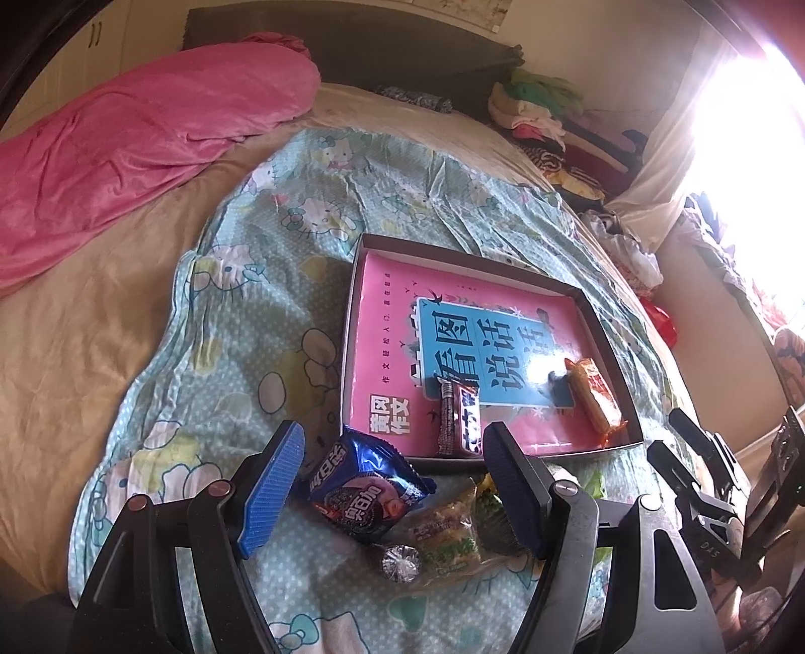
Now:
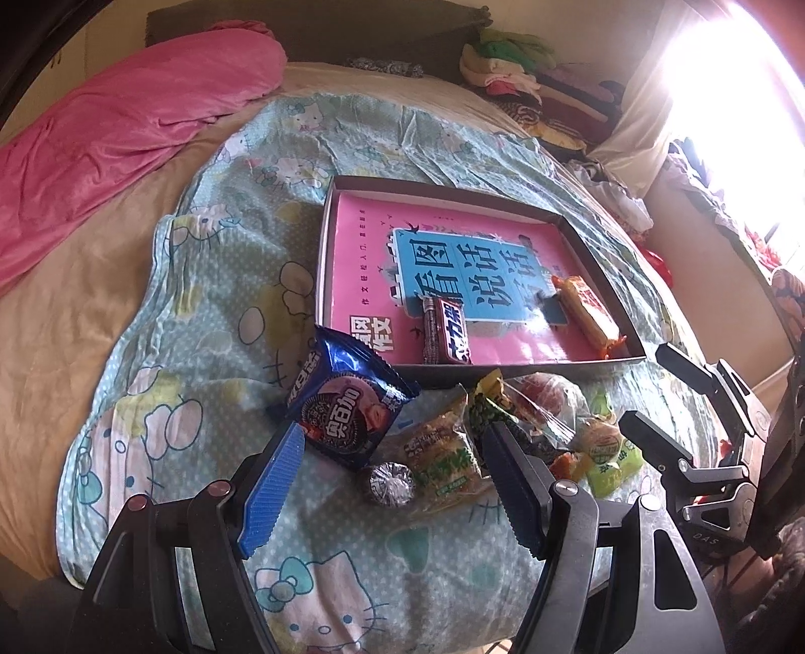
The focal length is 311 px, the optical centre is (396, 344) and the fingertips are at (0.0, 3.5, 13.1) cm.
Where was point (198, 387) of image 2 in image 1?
[218, 452]
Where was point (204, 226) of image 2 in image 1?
[227, 276]
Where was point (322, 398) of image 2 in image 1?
[346, 490]
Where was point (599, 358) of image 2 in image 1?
[600, 445]
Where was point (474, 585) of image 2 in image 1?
[461, 643]
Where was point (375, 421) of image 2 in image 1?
[391, 511]
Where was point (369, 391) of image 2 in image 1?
[391, 489]
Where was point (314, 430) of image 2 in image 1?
[333, 512]
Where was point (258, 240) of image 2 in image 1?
[282, 300]
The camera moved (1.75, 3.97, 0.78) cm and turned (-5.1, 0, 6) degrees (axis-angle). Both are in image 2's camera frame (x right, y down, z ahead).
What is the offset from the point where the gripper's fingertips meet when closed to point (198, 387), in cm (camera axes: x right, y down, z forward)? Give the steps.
Same point in image 1: (218, 452)
Lens distortion: too large to triangulate
Depth: about 16.7 cm
Right of the camera: about -12.5 cm
Down from the camera: about 2.7 cm
Offset = (right, down, depth) - fingertips = (-12.5, 2.7, 16.7) - (0.0, 3.5, 13.1) = (-12.5, -0.8, 3.6) cm
Between the fingers? no
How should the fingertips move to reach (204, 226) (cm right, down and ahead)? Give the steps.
Same point in image 1: (227, 276)
Lens distortion: too large to triangulate
Depth: about 22.4 cm
Right of the camera: about -17.1 cm
Down from the camera: about -10.5 cm
Offset = (right, down, depth) - fingertips = (-17.1, -10.5, 22.4) - (0.0, 3.5, 13.1) = (-17.1, -14.0, 9.3) cm
Between the fingers? no
